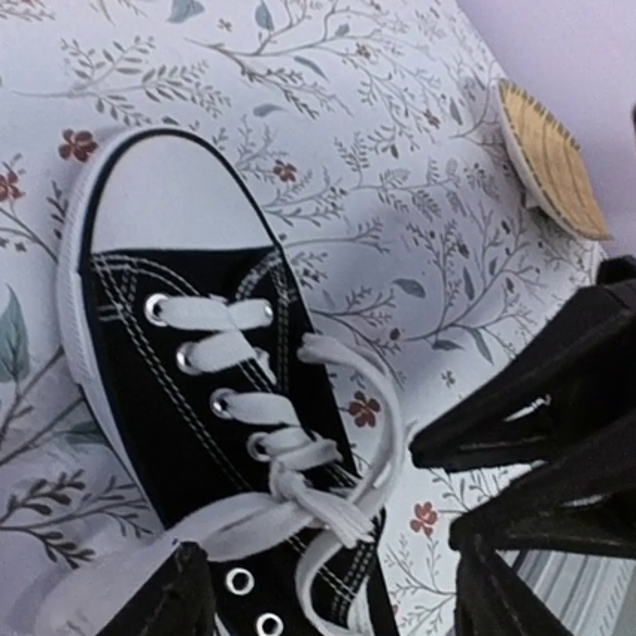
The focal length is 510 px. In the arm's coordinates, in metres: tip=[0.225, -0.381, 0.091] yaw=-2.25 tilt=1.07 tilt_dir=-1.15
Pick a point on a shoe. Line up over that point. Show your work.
Shoe: pixel (198, 361)
Where the gripper would land: (240, 558)
Gap right in the image ≈ -0.013 m
Gap up in the image ≈ 0.055 m
Image right, in the arm's axes = (cos(yaw), sin(yaw)) = (cos(-2.25), sin(-2.25)) = (-0.628, -0.778)
Image up, in the arm's axes = (-sin(yaw), cos(yaw)) = (0.778, -0.628)
Move = gap right · image right + gap up · image up = -0.013 · (-0.628, -0.778) + 0.055 · (0.778, -0.628) = (0.051, -0.024) m
Target = tip + move = (0.225, -0.381) + (0.051, -0.024) = (0.276, -0.405) m
Length of the move = √(0.051² + (-0.024)²) = 0.056 m
Already lined up (within 0.02 m)? 0.056 ≥ 0.02, so no
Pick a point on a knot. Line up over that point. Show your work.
Knot: pixel (331, 510)
Where the gripper would land: (240, 558)
Gap right in the image ≈ 0.018 m
Gap up in the image ≈ 0.014 m
Image right, in the arm's axes = (cos(yaw), sin(yaw)) = (cos(-2.25), sin(-2.25)) = (-0.628, -0.778)
Image up, in the arm's axes = (-sin(yaw), cos(yaw)) = (0.778, -0.628)
Move = gap right · image right + gap up · image up = 0.018 · (-0.628, -0.778) + 0.014 · (0.778, -0.628) = (0.000, -0.023) m
Target = tip + move = (0.225, -0.381) + (0.000, -0.023) = (0.225, -0.404) m
Length of the move = √(0.000² + (-0.023)²) = 0.023 m
Already lined up (within 0.02 m)? 0.023 ≥ 0.02, so no
